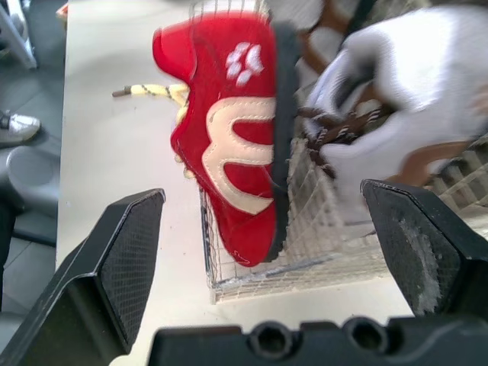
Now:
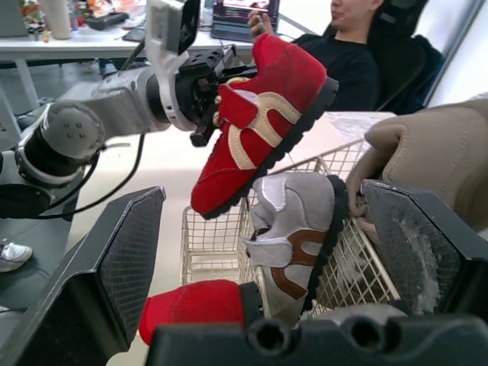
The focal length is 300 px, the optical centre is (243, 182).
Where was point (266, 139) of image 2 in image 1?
moved
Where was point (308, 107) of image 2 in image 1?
moved
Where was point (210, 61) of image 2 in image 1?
out of view
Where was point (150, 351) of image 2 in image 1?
on the gripper
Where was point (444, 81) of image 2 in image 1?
out of view
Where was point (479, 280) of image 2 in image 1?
on the gripper
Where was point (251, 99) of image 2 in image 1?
moved
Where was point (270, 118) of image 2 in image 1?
moved
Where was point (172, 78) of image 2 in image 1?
out of view
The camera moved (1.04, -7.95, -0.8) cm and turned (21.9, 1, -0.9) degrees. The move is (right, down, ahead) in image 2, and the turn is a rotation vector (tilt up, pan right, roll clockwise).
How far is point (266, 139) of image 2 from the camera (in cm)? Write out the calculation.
Match in image 1: it moved, so can't triangulate
Estimated depth ≈ 21.0 cm
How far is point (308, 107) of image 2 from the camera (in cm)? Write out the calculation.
Match in image 1: it moved, so can't triangulate
Estimated depth ≈ 19.9 cm
